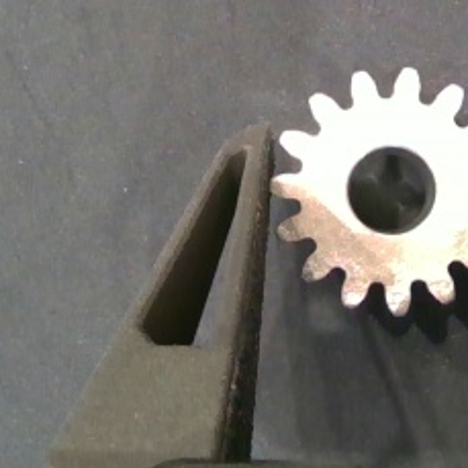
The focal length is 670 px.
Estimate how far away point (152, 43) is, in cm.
14.0
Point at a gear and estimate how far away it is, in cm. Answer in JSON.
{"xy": [393, 180], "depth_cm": 13.2}
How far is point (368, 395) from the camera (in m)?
0.137
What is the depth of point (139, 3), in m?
0.140
